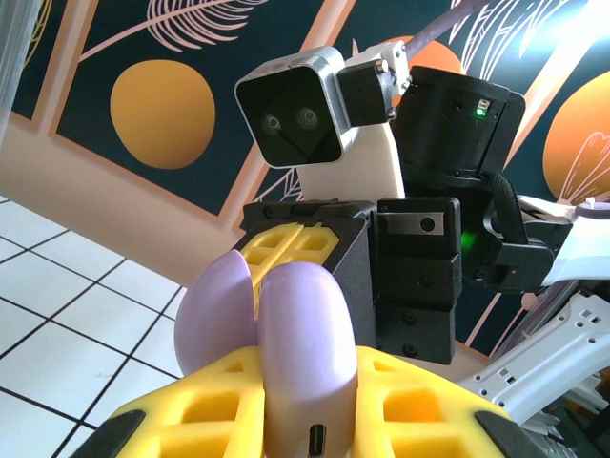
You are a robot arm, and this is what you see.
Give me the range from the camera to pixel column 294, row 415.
It's roughly 0.068 metres from the lens.
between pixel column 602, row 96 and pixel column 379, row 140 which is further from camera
Pixel column 602, row 96 is further.
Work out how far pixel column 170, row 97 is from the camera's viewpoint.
It's about 0.618 metres away.
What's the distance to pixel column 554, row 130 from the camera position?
Roughly 0.634 metres.
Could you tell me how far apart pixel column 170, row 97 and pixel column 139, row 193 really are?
roughly 0.174 metres
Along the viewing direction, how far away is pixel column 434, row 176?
That's 0.212 metres.
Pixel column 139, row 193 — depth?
The camera is 0.663 metres from pixel column 139, row 193.
